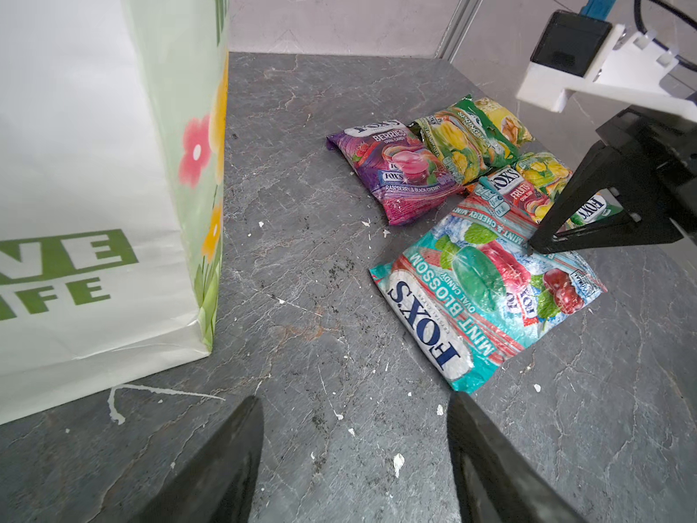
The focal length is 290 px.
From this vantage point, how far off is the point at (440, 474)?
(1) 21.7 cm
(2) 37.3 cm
1
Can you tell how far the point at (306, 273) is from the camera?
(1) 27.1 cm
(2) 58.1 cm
1
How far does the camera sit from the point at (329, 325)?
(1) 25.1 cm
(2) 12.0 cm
1
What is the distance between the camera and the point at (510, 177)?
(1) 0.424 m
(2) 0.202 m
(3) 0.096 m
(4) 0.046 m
1
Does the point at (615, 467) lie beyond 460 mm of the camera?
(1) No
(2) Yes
1
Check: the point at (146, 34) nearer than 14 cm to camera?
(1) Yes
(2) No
1
